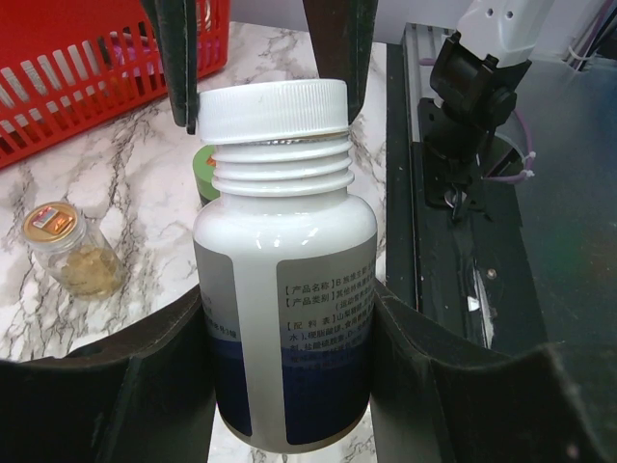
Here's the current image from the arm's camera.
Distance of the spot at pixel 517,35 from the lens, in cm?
33.4 cm.
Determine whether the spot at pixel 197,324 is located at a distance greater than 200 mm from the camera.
no
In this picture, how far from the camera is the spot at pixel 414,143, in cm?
Somewhere near 50.4 cm.
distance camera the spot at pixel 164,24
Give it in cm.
8.0 cm from the camera.
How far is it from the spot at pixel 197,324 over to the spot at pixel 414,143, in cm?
Approximately 45.9 cm.
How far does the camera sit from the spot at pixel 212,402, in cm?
Maybe 11.9 cm.
